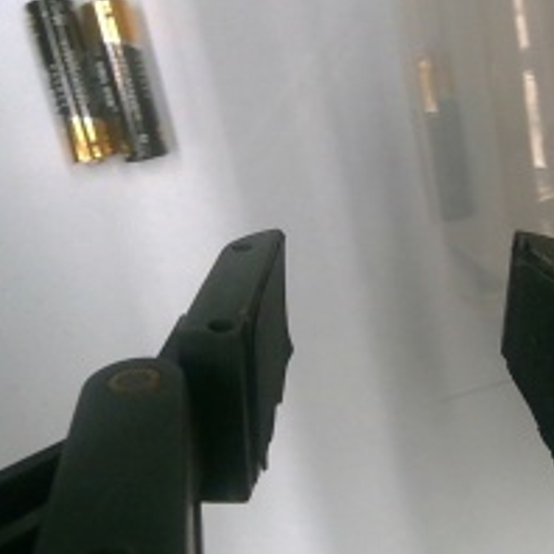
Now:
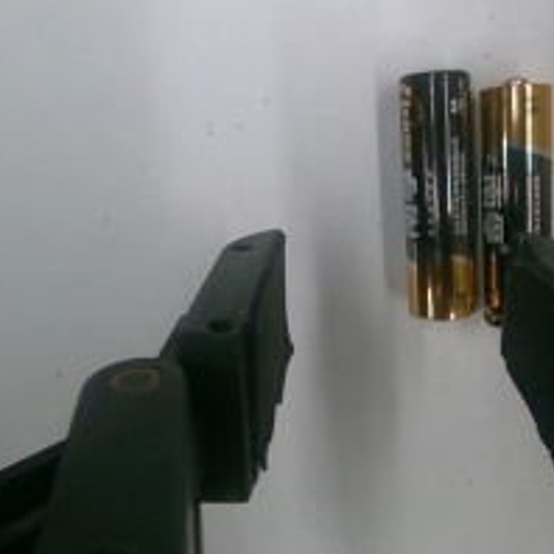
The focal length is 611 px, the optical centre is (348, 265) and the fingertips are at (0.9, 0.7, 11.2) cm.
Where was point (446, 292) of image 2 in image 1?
[86, 143]
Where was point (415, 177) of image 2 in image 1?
[47, 70]
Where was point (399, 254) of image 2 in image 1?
[56, 126]
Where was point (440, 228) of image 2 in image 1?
[73, 101]
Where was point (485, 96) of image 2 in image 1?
[83, 11]
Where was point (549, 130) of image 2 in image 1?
[130, 28]
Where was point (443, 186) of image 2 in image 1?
[66, 73]
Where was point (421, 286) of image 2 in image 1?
[72, 143]
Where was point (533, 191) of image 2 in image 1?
[119, 68]
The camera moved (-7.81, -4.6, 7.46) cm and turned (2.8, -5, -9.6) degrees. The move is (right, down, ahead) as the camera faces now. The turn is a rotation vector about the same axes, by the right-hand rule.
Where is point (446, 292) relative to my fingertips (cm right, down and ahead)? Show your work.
In image 1: (86, 143)
Lens distortion: small
Without the rotation = (86, 143) rotated by (-2.8, 5, 9.6) degrees = (169, 141)
Disparity in x = 169 − 446 = -277 px
Pixels from centre = 169 − 348 = -179 px
Depth = (focal length × move right − pixels from centre × move ahead) / disparity = (611 × (-7.81) − (-179) × 7.46) / (-277) = (-4771.91 − (-1335.34)) / (-277) = -3436.57 / (-277) = 12.4 cm
Right of the camera = (x − centre x) × depth / focal length = (446 − 348) × 12.4 / 611 = 2.0 cm
Down from the camera = (y − centre y) × depth / focal length = (292 − 265) × 12.4 / 611 = 0.5 cm
From the fingertips = (right, down, depth) − fingertips = (2.0, 0.5, 12.4) − (0.9, 0.7, 11.2) = (1.1, -0.2, 1.2) cm
Would closing now pinch that exact spot? maybe
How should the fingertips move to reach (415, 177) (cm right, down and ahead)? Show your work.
In image 1: (47, 70)
Lens distortion: small
Without the rotation = (47, 70) rotated by (-2.8, 5, 9.6) degrees = (146, 68)
Disparity in x = 146 − 415 = -269 px
Pixels from centre = 146 − 348 = -202 px
Depth = (focal length × move right − pixels from centre × move ahead) / disparity = (611 × (-7.81) − (-202) × 7.46) / (-269) = (-4771.91 − (-1506.92)) / (-269) = -3264.99 / (-269) = 12.1 cm
Right of the camera = (x − centre x) × depth / focal length = (415 − 348) × 12.1 / 611 = 1.3 cm
Down from the camera = (y − centre y) × depth / focal length = (177 − 265) × 12.1 / 611 = -1.7 cm
From the fingertips = (right, down, depth) − fingertips = (1.3, -1.7, 12.1) − (0.9, 0.7, 11.2) = (0.4, -2.4, 0.9) cm
Would closing now pinch that exact spot? no
